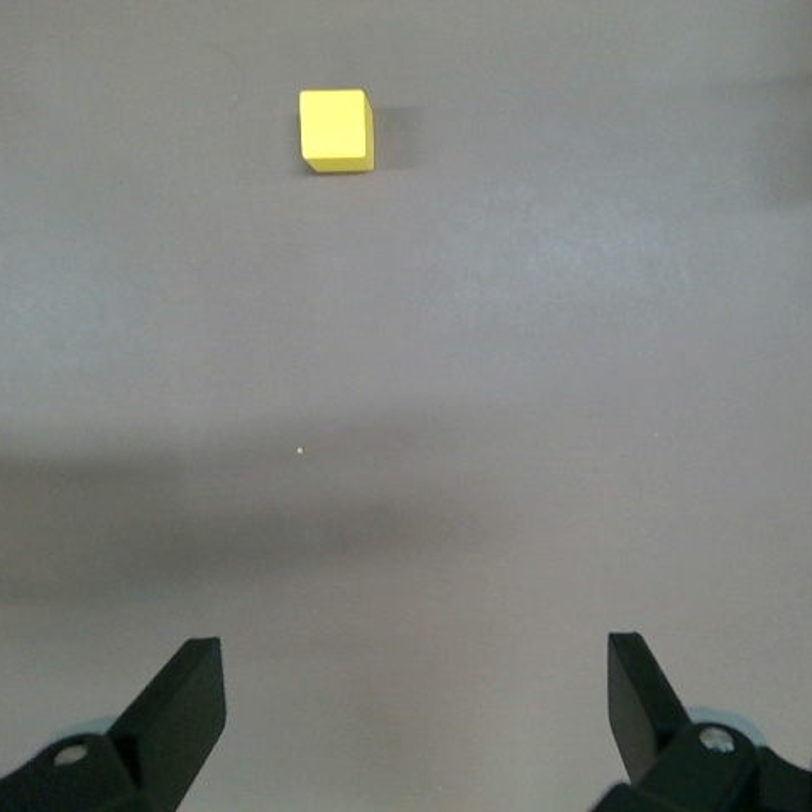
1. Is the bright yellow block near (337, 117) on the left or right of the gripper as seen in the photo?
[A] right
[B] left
[B] left
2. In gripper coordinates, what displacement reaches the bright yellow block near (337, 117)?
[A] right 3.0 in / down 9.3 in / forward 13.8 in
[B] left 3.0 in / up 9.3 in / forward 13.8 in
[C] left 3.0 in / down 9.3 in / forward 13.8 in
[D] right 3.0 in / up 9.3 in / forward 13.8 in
[B] left 3.0 in / up 9.3 in / forward 13.8 in
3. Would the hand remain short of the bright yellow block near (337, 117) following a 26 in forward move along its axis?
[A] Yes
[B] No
[B] No
